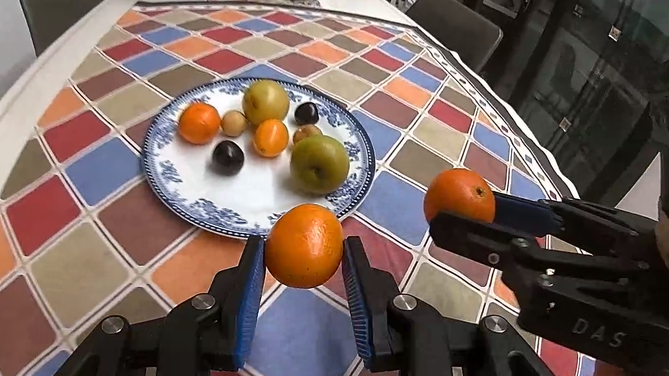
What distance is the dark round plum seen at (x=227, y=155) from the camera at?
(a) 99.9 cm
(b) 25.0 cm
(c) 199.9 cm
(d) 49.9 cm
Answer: b
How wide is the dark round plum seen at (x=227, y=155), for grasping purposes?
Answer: 2.8 cm
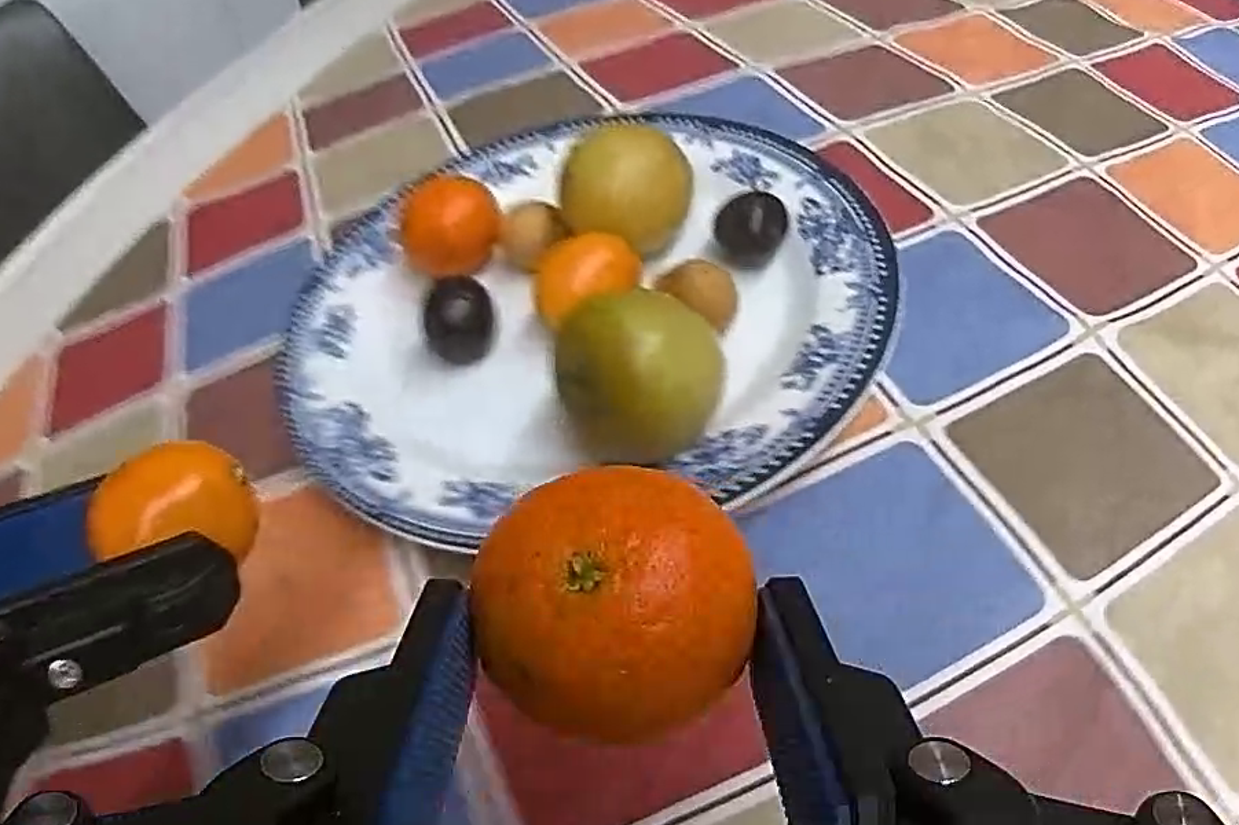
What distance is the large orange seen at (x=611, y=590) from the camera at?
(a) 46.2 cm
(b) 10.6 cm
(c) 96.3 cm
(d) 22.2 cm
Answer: b
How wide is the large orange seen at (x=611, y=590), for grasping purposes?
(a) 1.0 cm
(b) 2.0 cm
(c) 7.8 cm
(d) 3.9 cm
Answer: d
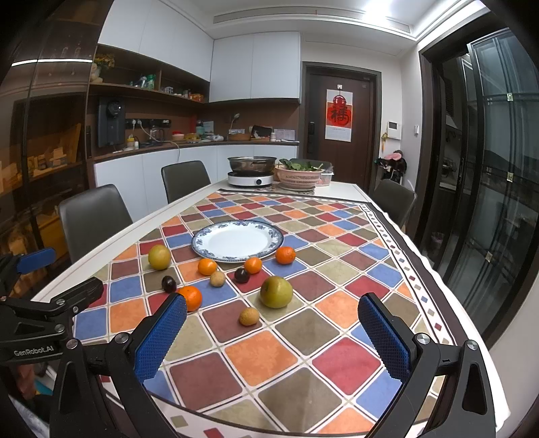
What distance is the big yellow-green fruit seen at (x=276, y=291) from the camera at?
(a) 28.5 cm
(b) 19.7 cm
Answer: a
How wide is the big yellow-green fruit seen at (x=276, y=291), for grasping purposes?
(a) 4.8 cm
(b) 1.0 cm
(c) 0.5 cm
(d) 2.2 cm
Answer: a
